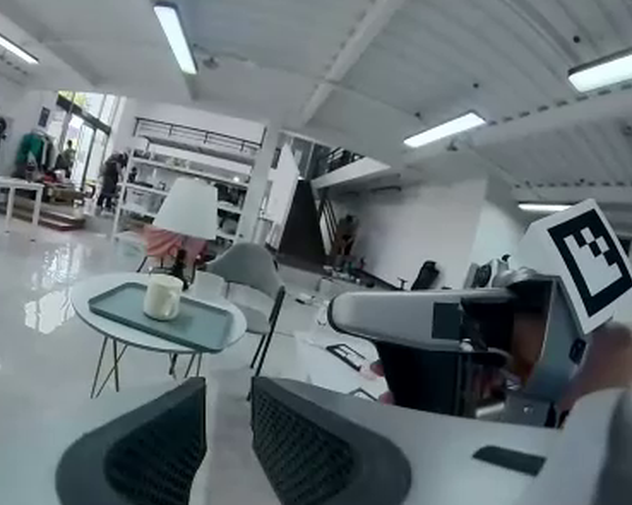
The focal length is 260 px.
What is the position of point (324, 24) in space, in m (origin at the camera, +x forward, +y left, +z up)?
(2.030, -0.229, 2.090)

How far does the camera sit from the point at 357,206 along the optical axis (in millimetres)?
7699

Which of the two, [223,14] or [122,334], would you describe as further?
[223,14]

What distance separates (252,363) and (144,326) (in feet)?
4.461

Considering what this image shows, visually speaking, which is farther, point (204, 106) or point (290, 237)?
point (290, 237)

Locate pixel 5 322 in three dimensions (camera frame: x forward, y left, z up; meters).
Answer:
(0.798, 1.803, -0.452)

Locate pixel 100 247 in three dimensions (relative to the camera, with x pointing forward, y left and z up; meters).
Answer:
(2.733, 2.919, 0.080)

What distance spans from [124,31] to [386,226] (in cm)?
638.3

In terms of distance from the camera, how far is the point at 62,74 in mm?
2541

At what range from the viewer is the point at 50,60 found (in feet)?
6.530

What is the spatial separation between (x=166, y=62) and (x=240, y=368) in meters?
3.915

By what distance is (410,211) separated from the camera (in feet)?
19.960

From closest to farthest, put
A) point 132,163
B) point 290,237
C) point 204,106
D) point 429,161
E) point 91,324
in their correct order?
point 91,324
point 132,163
point 204,106
point 429,161
point 290,237

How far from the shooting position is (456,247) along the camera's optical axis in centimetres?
494.6

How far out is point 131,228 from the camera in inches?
138.02

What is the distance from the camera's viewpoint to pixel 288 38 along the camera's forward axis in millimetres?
2280

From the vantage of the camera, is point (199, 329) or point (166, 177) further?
point (166, 177)

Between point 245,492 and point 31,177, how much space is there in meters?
5.989

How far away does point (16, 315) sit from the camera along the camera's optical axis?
90.1 cm

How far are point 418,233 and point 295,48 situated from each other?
4.447 m

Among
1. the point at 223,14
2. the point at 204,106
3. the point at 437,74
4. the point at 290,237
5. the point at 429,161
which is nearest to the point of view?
the point at 223,14

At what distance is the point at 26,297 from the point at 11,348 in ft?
2.300

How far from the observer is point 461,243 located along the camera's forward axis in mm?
4877
